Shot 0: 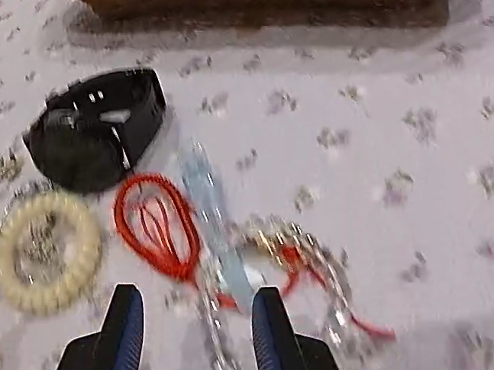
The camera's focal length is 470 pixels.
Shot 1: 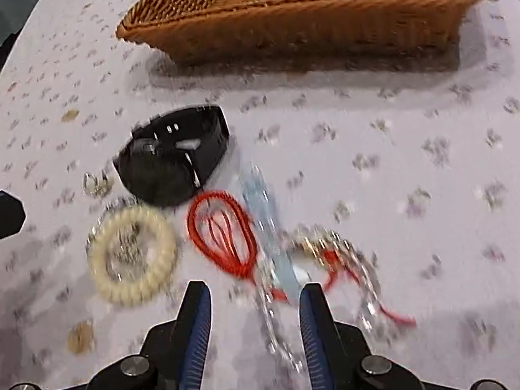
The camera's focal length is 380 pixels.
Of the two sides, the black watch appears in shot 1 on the left.
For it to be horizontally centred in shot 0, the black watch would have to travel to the right.
